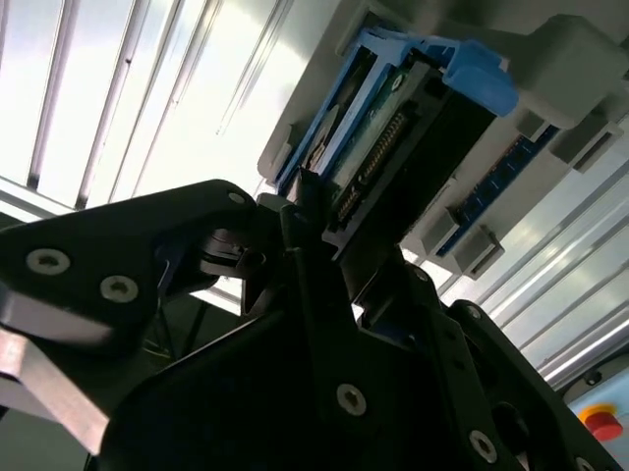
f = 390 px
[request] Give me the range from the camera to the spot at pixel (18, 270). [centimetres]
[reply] about 6.2 centimetres
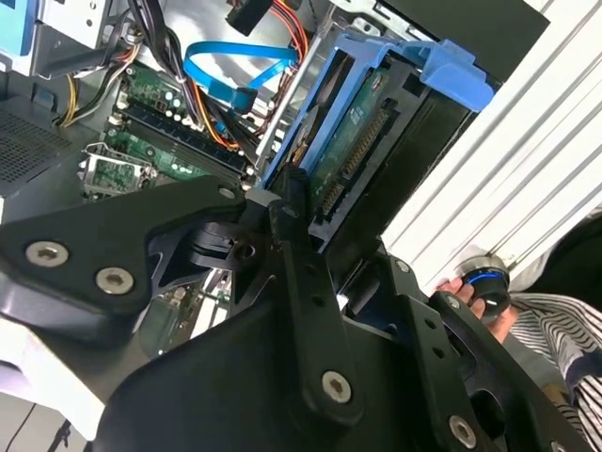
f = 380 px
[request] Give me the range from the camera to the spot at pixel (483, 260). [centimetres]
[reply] about 48.0 centimetres
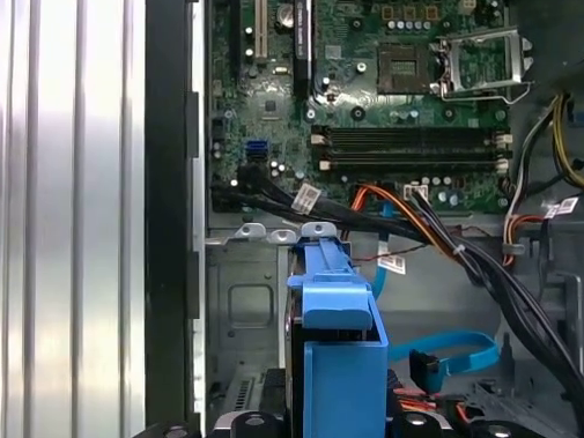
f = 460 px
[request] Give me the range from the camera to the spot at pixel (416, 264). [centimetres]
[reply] about 38.9 centimetres
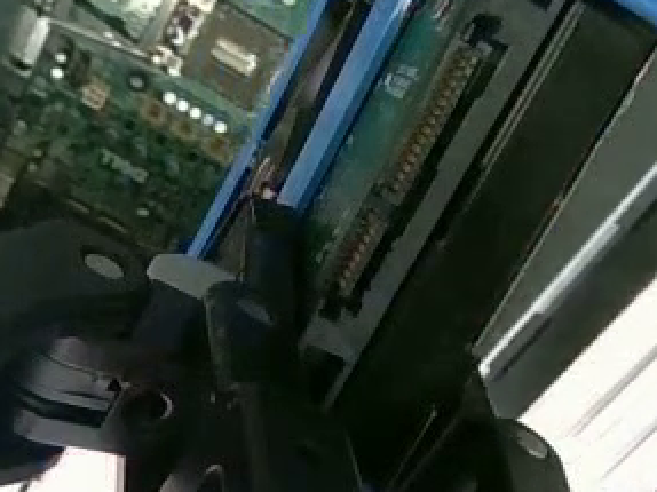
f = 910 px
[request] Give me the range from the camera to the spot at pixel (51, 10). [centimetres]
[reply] about 43.1 centimetres
